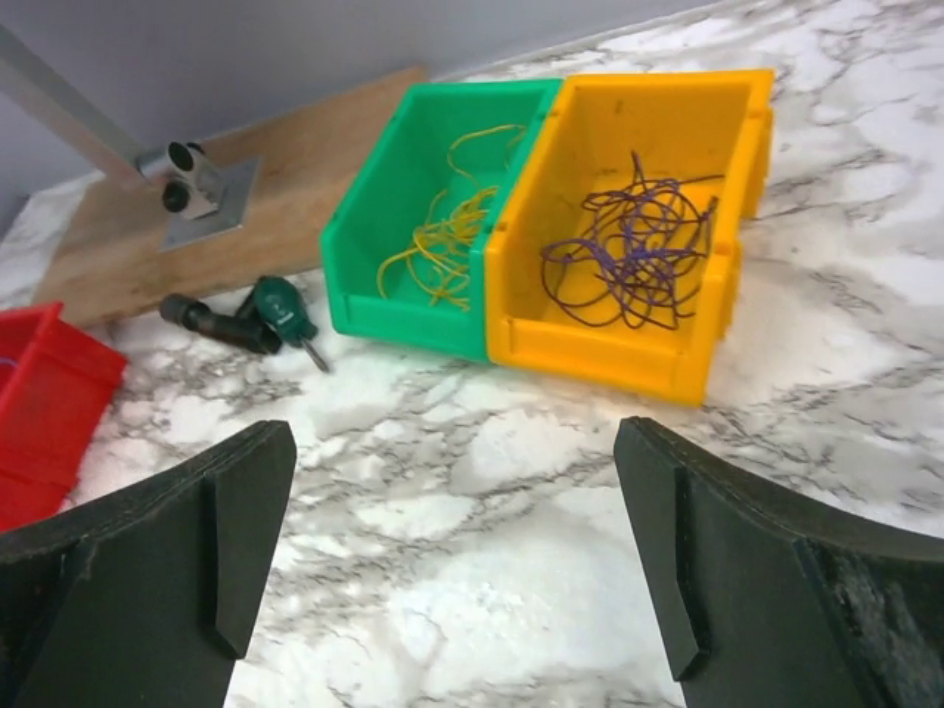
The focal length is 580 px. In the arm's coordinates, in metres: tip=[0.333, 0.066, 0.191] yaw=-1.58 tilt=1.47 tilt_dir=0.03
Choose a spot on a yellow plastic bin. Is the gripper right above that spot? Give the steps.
Yellow plastic bin: at (693, 126)
Spot straight below the gripper: (586, 583)
Gap right in the picture ≈ 0.104 m
Gap up in the picture ≈ 0.238 m
Picture right, in the arm's axes = (cos(yaw), sin(yaw)) = (cos(-1.58), sin(-1.58)) = (-0.009, -1.000)
Picture up, in the arm's axes = (-sin(yaw), cos(yaw)) = (1.000, -0.009)
Move = gap right · picture right + gap up · picture up = 0.104 · (-0.009, -1.000) + 0.238 · (1.000, -0.009) = (0.237, -0.106) m
Target = tip + move = (0.333, 0.066) + (0.237, -0.106) = (0.570, -0.040) m
Distance to move = √(0.237² + (-0.106)²) = 0.260 m
Lined up (within 0.02 m)? 0.260 ≥ 0.02, so no
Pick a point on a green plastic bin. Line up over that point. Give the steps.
Green plastic bin: at (385, 205)
Spot straight below the gripper: (586, 583)
Gap right in the picture ≈ -0.100 m
Gap up in the picture ≈ 0.247 m
Picture right, in the arm's axes = (cos(yaw), sin(yaw)) = (cos(-1.58), sin(-1.58)) = (-0.009, -1.000)
Picture up, in the arm's axes = (-sin(yaw), cos(yaw)) = (1.000, -0.009)
Move = gap right · picture right + gap up · picture up = -0.100 · (-0.009, -1.000) + 0.247 · (1.000, -0.009) = (0.248, 0.098) m
Target = tip + move = (0.333, 0.066) + (0.248, 0.098) = (0.581, 0.164) m
Distance to move = √(0.248² + 0.098²) = 0.267 m
Lined up before the move (within 0.02 m)? 0.267 ≥ 0.02, so no
